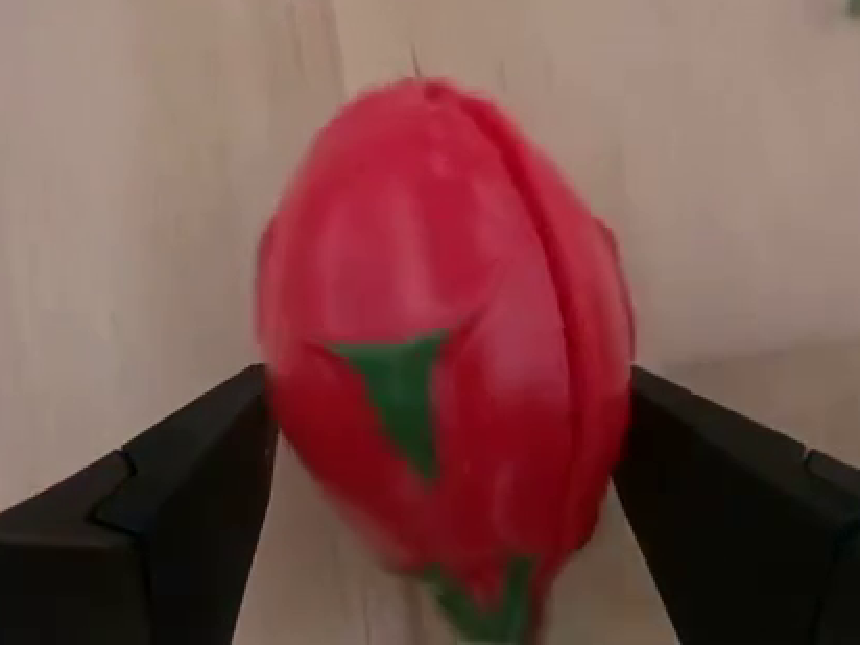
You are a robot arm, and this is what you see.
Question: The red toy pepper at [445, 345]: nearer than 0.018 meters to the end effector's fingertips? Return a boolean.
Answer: false

